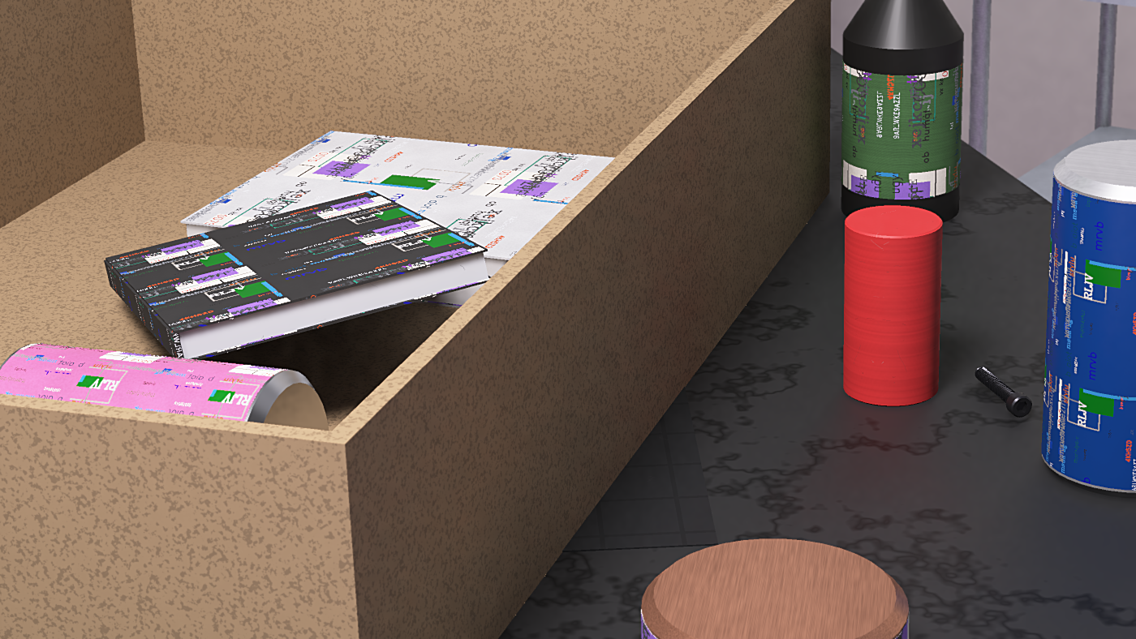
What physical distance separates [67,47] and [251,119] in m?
0.113

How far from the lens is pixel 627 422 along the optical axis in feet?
3.094

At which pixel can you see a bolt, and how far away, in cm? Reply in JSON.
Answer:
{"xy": [1004, 392], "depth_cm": 98.6}

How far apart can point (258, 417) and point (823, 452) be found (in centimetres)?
24.2

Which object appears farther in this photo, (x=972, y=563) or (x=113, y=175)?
(x=113, y=175)

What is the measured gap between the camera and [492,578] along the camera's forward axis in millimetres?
809

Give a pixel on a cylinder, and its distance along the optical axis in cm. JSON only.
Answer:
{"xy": [892, 305], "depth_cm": 97.5}

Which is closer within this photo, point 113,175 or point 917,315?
point 917,315

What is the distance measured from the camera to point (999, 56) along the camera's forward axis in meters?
4.131

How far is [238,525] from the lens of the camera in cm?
70.3

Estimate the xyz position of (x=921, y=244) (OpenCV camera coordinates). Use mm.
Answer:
(141, -30, 968)

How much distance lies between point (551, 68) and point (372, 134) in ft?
0.373

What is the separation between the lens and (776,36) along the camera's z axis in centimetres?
111.4

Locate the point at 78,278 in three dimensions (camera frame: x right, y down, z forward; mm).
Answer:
(-234, -20, 1158)

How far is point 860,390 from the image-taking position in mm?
995

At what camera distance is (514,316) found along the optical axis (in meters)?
0.807

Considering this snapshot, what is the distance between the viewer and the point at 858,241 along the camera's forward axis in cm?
97.3

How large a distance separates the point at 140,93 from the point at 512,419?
0.607m

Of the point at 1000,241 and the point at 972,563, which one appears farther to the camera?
the point at 1000,241
